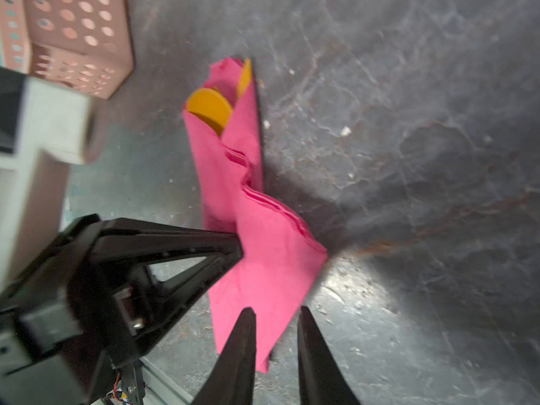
What is the direct line distance between the spot at (497, 245) and the basket near (74, 46)? roughly 32.6 cm
Looking at this photo, what's the depth of the spot at (476, 183)? roughly 8.4 cm
Can you tell how far the basket near (74, 46) is from the camera? roughly 20.6 cm
Depth comparison between the spot at (497, 245) and the spot at (224, 124): which is farther? the spot at (224, 124)
